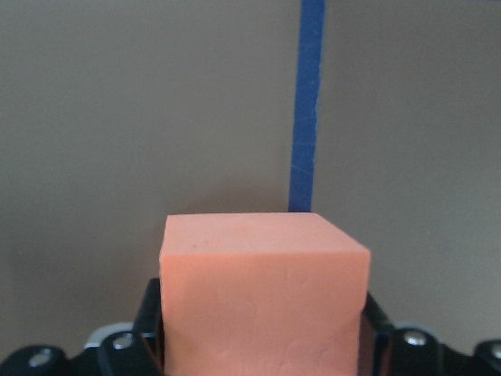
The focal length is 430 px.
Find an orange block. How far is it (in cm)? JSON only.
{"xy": [264, 290], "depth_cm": 12.3}
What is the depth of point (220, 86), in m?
0.165
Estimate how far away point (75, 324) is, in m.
0.178
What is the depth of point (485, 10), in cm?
16.8
